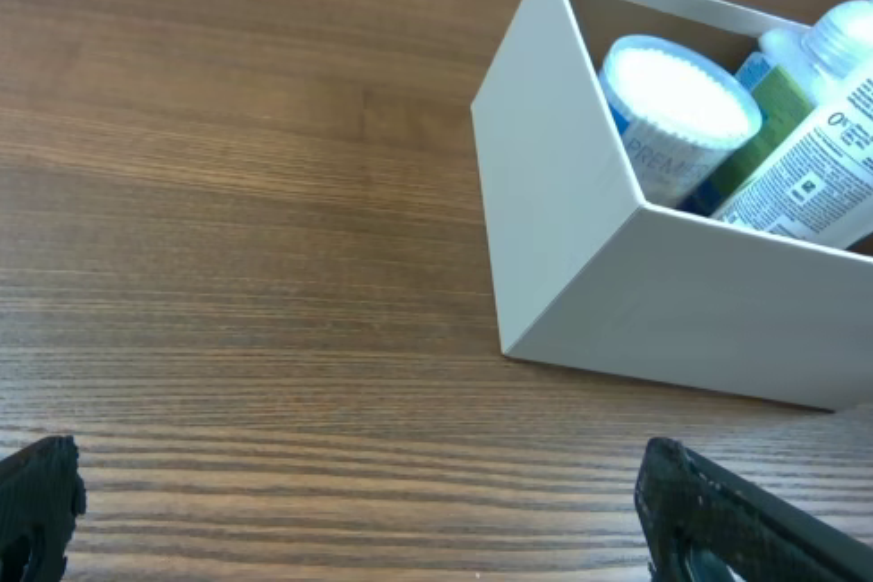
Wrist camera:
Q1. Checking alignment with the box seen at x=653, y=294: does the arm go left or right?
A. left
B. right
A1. B.

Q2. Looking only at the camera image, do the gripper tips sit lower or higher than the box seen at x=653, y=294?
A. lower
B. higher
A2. A.

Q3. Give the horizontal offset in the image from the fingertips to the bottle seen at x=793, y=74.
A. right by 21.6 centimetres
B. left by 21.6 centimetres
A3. A.

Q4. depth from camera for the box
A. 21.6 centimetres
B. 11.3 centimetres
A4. A.

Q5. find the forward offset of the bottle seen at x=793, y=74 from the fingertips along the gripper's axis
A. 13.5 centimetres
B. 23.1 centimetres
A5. B.

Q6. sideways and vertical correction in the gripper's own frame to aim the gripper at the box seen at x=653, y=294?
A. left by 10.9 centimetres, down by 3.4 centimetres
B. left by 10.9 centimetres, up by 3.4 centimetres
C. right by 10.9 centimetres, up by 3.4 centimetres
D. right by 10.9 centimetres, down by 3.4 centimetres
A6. D.

